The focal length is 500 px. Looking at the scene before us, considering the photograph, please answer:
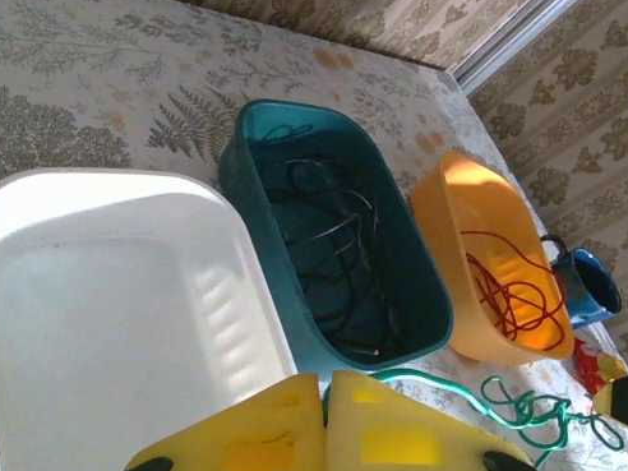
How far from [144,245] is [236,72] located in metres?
0.251

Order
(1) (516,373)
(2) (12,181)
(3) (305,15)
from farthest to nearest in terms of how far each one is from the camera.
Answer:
1. (3) (305,15)
2. (1) (516,373)
3. (2) (12,181)

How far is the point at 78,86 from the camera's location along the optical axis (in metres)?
0.400

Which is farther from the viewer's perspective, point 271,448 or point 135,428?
point 135,428

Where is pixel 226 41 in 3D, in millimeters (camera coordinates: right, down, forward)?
(-97, -216, 546)

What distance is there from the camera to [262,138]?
1.518 ft

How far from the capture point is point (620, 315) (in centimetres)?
76.7

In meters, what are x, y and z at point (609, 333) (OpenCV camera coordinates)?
(0.467, 0.155, 0.782)

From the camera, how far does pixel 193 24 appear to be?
52.7 cm

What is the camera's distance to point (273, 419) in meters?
0.075

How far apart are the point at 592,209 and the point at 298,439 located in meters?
0.849

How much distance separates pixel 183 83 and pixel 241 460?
0.451 meters

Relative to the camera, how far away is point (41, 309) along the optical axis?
301mm

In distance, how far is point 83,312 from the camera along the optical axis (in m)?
0.315

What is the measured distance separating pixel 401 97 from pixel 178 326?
512 millimetres

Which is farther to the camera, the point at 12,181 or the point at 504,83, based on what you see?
the point at 504,83

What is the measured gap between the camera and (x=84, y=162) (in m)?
0.370

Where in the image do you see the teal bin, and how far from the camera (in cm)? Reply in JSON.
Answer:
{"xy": [428, 281], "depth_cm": 44.8}
